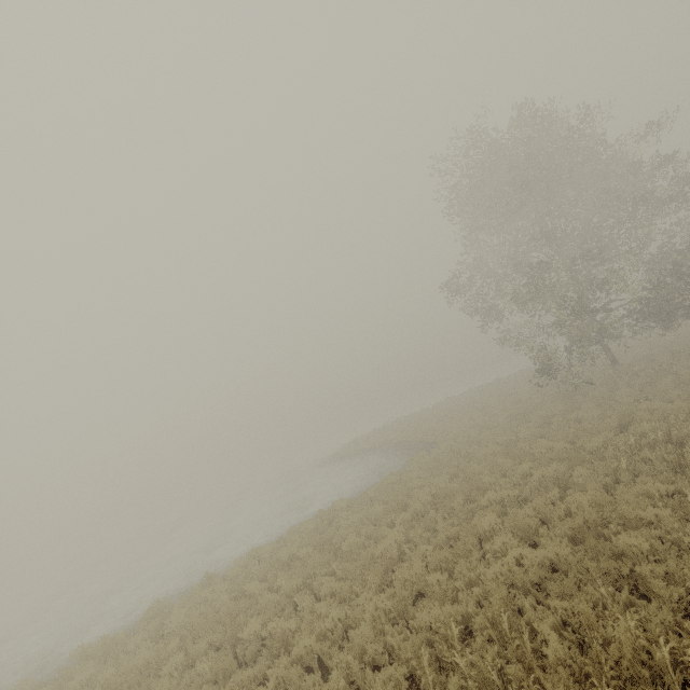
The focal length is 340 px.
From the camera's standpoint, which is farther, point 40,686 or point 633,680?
point 40,686

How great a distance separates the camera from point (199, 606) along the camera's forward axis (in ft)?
36.5

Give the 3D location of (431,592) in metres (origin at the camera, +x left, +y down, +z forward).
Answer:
(-1.86, 5.29, 7.38)

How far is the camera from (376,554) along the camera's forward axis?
9867 millimetres

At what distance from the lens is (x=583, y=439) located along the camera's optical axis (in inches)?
482

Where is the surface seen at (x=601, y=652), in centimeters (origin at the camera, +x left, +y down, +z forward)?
(-350, 421, 472)

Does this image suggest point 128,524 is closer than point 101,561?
No

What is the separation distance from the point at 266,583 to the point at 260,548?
3259mm

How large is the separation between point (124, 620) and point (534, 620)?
1552 centimetres

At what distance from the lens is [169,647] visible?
9.10 meters

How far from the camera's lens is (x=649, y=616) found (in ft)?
17.2

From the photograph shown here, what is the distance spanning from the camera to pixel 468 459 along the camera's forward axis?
52.6 feet

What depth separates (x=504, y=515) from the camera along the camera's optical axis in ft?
33.4

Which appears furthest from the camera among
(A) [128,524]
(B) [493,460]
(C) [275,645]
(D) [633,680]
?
(A) [128,524]

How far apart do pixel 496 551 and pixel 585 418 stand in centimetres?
1028

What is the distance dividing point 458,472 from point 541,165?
16.9m

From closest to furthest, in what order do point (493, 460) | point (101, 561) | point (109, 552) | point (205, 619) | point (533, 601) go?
point (533, 601)
point (205, 619)
point (493, 460)
point (101, 561)
point (109, 552)

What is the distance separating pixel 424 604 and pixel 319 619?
8.10 ft

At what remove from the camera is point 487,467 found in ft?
44.6

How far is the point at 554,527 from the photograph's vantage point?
833 centimetres

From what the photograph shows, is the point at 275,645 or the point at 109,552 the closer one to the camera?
the point at 275,645
